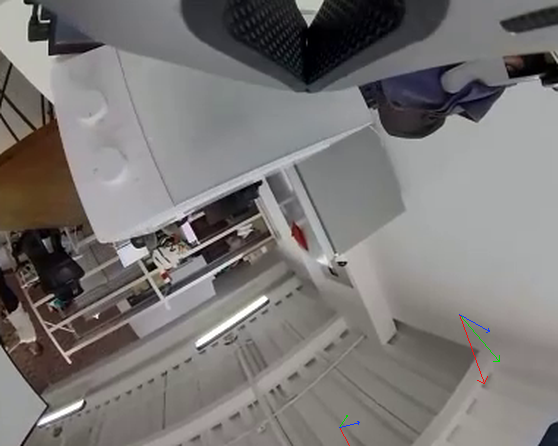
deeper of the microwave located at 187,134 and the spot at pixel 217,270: The spot at pixel 217,270.
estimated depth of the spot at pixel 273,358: 2.6 metres.
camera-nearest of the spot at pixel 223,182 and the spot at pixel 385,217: The spot at pixel 223,182.
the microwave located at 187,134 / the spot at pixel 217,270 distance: 3.3 metres.
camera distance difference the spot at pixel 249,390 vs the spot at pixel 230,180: 1.8 metres.
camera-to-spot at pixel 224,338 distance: 3.4 metres.
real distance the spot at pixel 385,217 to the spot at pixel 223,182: 1.0 metres.
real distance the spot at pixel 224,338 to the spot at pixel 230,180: 3.8 metres.
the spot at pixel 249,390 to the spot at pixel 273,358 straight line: 0.6 metres.
